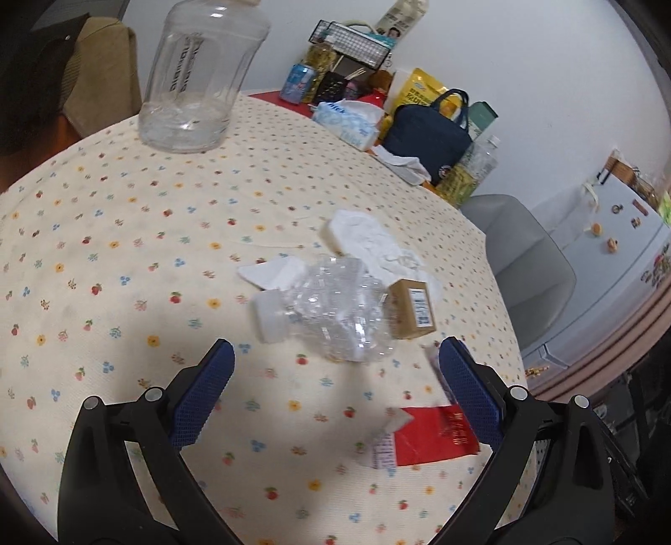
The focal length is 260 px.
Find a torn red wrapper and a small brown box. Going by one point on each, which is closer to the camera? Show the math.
Torn red wrapper: pixel (432, 432), depth ≈ 16.1 cm
Small brown box: pixel (411, 308), depth ≈ 19.9 cm
Comparison: 16.1 < 19.9
Answer: torn red wrapper
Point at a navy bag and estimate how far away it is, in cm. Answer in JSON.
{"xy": [432, 134], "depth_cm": 58.1}
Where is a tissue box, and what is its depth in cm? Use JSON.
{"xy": [347, 122], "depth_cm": 47.6}
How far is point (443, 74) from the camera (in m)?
0.698
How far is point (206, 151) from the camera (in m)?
0.251
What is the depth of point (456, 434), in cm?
16.8
